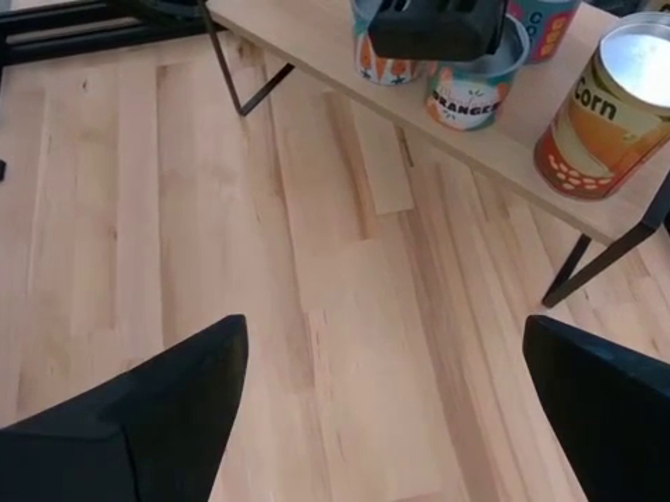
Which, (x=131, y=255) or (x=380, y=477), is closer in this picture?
(x=380, y=477)

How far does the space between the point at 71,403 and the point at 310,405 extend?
0.370 metres

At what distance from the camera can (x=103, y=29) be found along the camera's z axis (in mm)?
601

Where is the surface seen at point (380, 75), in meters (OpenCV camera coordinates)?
(0.036, -0.139, 0.363)

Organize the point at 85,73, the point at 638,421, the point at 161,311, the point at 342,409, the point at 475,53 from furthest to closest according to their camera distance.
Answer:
the point at 85,73 → the point at 161,311 → the point at 342,409 → the point at 475,53 → the point at 638,421

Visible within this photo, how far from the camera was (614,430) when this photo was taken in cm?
7.6

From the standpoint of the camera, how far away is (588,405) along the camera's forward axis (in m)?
0.083

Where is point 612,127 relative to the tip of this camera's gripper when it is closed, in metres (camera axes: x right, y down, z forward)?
(0.145, -0.090, 0.147)

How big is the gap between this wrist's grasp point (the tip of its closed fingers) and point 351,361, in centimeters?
33.2

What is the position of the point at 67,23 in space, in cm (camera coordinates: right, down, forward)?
(-35.2, -30.1, 61.0)

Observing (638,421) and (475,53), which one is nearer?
(638,421)

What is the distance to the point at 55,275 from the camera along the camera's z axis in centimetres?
47.9

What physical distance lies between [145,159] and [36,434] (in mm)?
534

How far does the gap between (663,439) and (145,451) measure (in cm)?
7.5

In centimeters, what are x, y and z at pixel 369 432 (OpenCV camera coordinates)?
(3.1, 16.2, 40.5)

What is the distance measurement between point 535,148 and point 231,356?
12.28 inches

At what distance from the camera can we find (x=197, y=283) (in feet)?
1.532

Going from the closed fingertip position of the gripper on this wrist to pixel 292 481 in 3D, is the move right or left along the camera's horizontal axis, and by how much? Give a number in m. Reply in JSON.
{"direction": "left", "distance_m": 0.050}

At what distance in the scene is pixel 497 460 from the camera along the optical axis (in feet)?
1.280

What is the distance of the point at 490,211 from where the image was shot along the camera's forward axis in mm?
483

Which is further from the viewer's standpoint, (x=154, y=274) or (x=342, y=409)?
(x=154, y=274)

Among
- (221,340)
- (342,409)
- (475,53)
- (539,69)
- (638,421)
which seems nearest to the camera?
(638,421)

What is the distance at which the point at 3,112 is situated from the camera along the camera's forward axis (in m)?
0.569

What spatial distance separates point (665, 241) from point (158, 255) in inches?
20.76

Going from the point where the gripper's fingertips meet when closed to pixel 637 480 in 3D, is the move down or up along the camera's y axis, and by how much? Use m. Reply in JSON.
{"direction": "down", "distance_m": 0.018}

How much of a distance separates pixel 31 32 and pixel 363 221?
0.515 metres

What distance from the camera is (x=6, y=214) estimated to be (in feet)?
1.679
